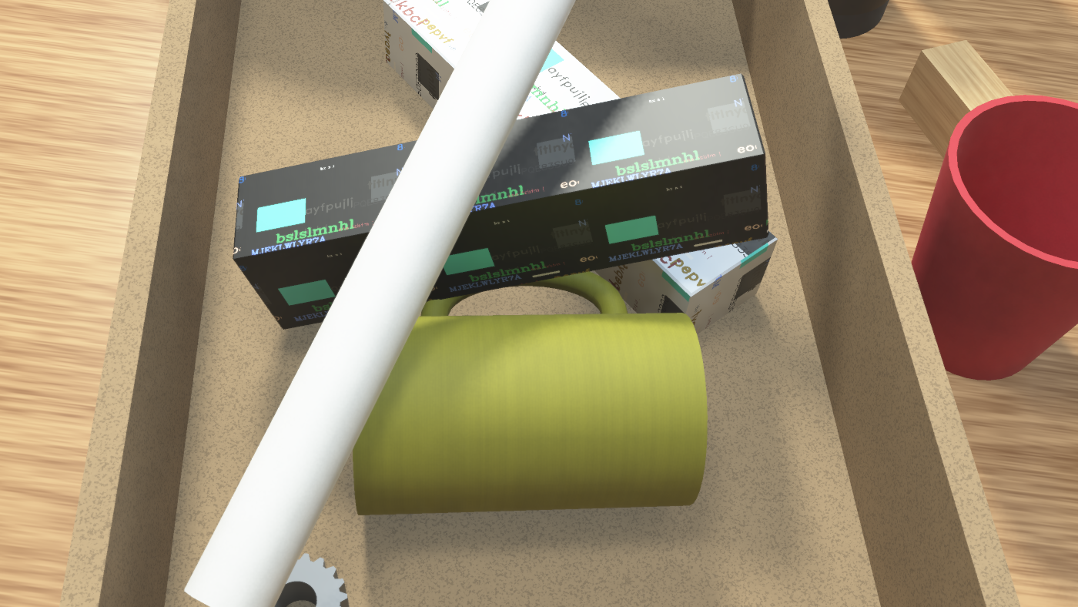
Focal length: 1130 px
Input: So how far is the point at (834, 490) from the cup at (986, 269)?
Output: 9.5cm
Input: So how far is the point at (19, 14) from the mug at (537, 411)?
Output: 34.4cm
Input: So how far is the point at (761, 350) from the box at (529, 200)?
Output: 13.0cm
